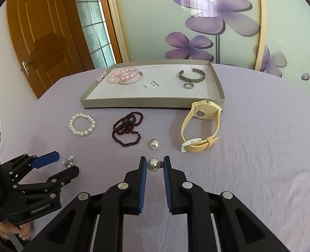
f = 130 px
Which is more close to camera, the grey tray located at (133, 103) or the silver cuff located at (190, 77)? The nearer one is the grey tray.
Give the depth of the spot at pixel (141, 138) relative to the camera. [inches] Roughly 7.8in.
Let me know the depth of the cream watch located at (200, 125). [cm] Roughly 20.1cm.
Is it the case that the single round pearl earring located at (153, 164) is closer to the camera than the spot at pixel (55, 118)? yes
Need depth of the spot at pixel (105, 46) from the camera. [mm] I'd estimate 2070mm.
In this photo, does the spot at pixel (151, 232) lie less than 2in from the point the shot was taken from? no
